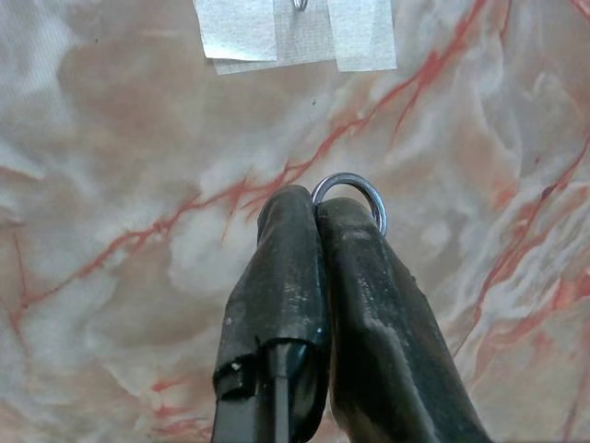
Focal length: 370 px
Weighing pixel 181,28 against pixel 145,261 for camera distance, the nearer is pixel 181,28.
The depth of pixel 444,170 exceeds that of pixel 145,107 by 7 centimetres.
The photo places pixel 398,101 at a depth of 21 centimetres.
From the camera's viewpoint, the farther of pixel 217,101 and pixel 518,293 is pixel 518,293.
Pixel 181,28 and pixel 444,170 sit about 18 centimetres from each other.
